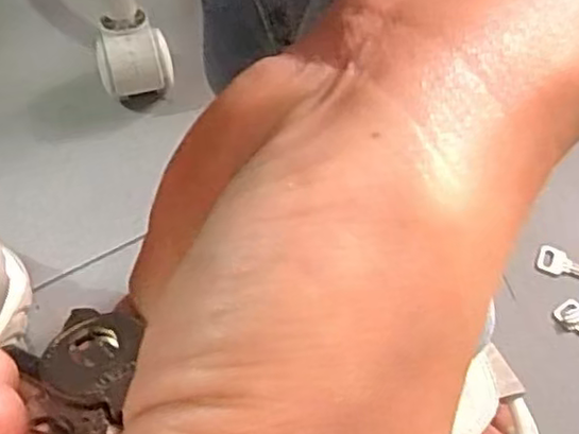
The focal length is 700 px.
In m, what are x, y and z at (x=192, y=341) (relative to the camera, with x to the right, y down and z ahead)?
(-0.011, 0.014, 0.080)

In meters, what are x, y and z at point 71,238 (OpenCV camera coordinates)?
(-0.141, 0.014, 0.456)

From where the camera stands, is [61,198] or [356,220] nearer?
[356,220]

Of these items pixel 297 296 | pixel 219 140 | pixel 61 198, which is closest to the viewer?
pixel 297 296

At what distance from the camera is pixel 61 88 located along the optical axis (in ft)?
1.70

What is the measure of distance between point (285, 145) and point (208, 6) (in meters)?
0.14

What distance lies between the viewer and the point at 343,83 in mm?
95

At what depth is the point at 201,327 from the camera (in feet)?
0.26

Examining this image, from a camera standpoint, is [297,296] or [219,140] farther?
[219,140]

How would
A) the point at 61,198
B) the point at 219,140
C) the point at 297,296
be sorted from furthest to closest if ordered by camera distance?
the point at 61,198 > the point at 219,140 > the point at 297,296

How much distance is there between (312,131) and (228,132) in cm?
2.1

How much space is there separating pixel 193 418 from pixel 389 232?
3.1 cm

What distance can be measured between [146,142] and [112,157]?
2.6 centimetres

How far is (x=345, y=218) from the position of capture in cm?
8.2

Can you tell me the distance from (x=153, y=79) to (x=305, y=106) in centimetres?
41.4

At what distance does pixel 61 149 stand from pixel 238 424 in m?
0.45

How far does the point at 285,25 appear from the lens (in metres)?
0.22

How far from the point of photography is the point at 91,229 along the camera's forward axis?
0.46 meters

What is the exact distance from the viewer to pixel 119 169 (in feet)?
1.59

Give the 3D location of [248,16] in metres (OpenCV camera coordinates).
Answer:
(-0.013, -0.062, 0.222)

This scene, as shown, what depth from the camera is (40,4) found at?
572 mm

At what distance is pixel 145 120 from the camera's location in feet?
1.66
